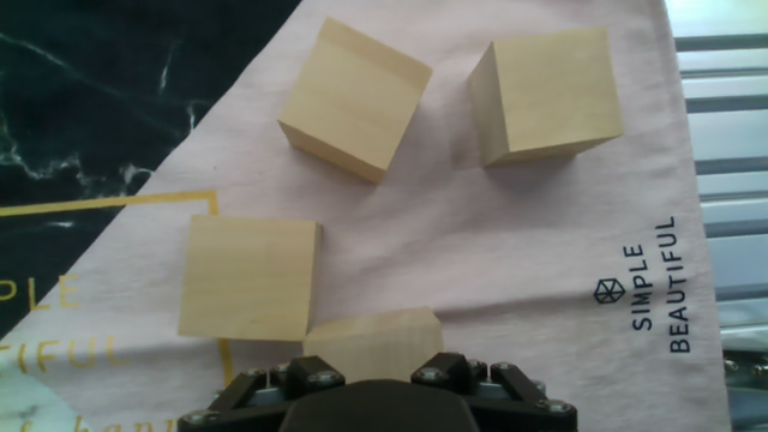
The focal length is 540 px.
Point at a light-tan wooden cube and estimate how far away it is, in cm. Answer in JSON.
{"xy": [252, 256], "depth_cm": 26.2}
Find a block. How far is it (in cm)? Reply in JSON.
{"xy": [361, 83], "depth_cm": 27.0}
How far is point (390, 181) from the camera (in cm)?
32.7
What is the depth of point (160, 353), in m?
0.310
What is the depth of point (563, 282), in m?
0.326
